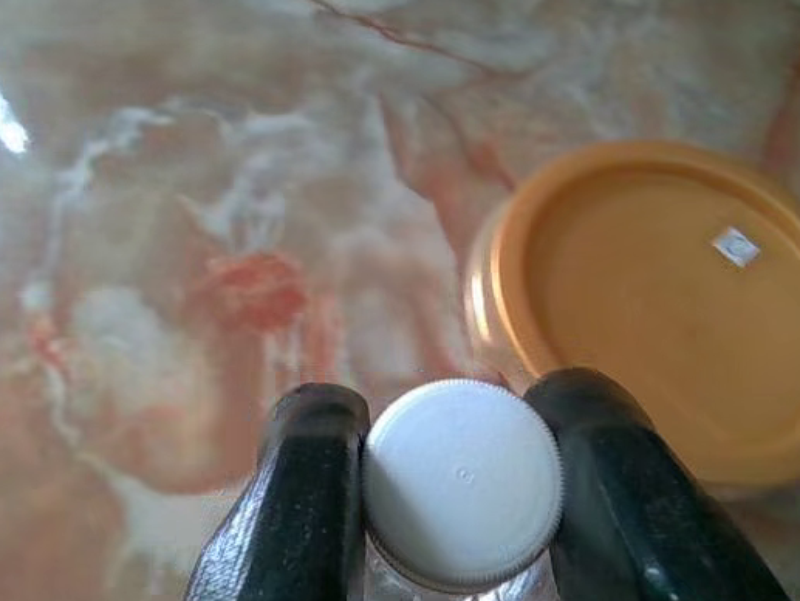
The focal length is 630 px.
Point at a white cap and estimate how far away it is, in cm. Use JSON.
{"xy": [463, 460], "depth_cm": 8.1}
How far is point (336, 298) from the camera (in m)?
0.255
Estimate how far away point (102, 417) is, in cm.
22.4
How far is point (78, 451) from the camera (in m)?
0.218
